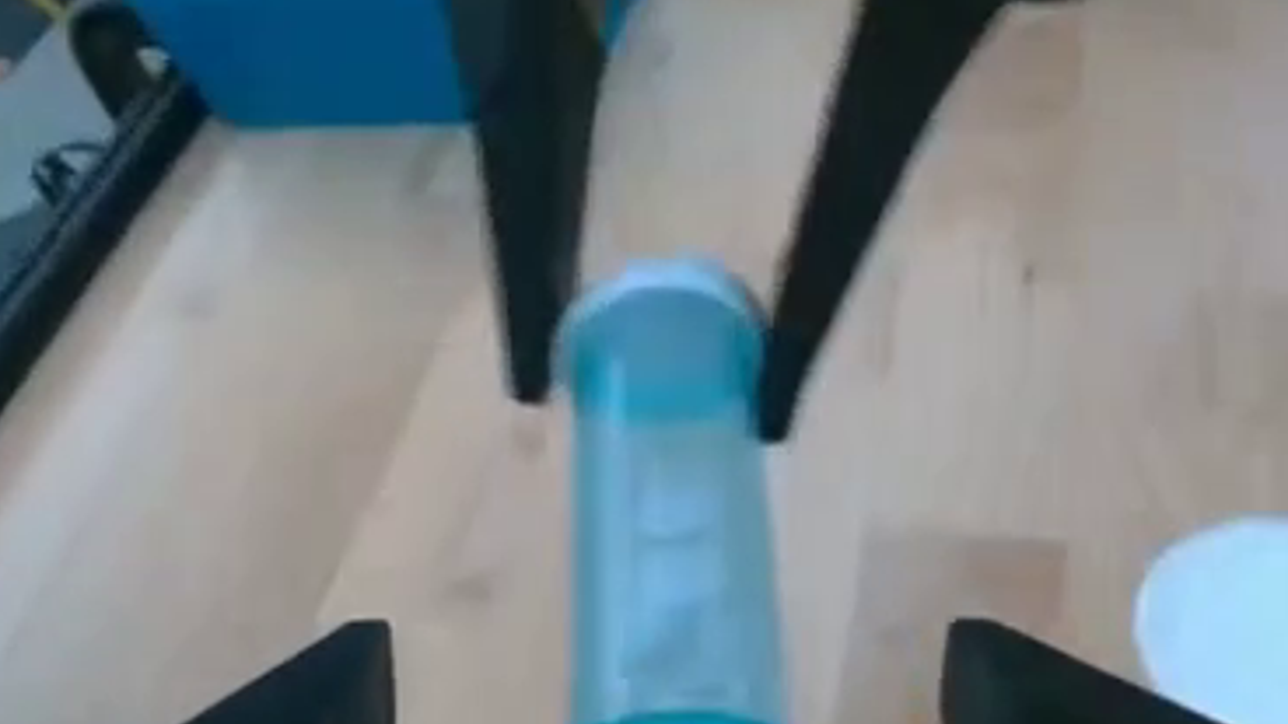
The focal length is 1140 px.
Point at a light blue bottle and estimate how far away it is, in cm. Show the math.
Location: (659, 344)
Edges: (575, 540), (767, 534)
Size in pixels = √((767 - 575)² + (540 - 534)²) = 192 px
True size ≈ 2.1 cm
Distance = focal length · true size / size in pixels = 1140 · 2.1 / 192 = 12.5 cm
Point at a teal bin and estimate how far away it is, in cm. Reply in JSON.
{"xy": [288, 1], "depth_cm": 41.1}
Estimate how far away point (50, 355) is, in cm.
41.3
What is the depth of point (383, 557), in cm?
32.0
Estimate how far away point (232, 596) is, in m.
0.325
